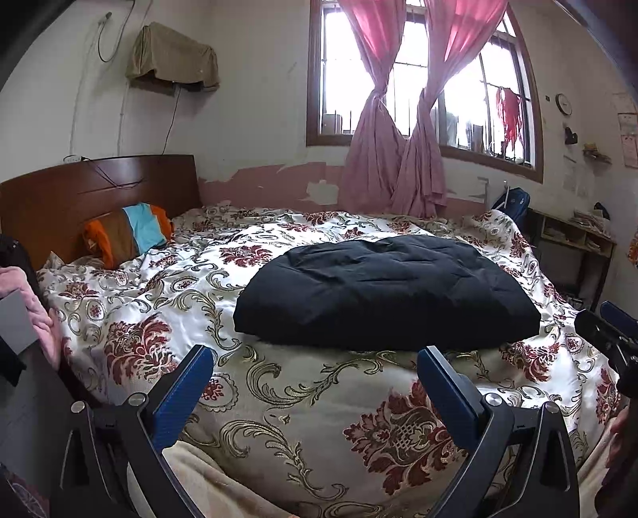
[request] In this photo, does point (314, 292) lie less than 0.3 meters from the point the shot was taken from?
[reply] No.
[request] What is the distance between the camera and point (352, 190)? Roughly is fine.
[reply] Depth: 149 centimeters.
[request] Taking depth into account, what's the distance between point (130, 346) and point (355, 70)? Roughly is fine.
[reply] Just about 189 centimeters.
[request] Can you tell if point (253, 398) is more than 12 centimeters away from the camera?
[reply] Yes.
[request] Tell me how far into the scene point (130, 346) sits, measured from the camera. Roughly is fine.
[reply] 32 centimeters, roughly.
